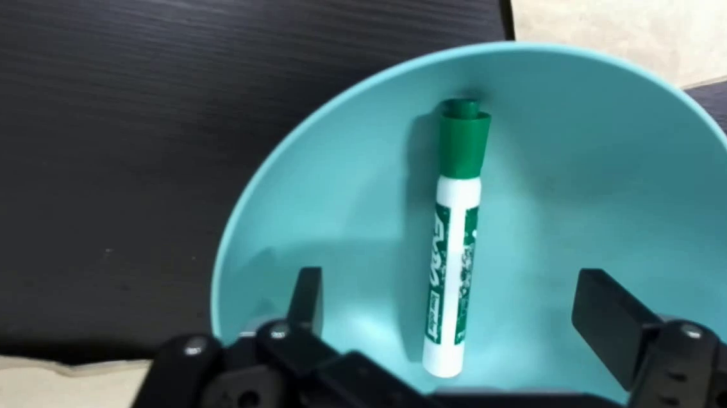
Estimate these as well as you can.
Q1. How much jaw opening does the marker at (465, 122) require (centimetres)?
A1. 1.6 centimetres

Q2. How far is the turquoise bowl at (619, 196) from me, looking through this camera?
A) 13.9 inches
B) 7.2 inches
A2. B)

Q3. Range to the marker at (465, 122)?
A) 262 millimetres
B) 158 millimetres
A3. B)

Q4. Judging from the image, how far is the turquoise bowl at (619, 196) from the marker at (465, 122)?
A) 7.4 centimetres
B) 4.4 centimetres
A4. A)

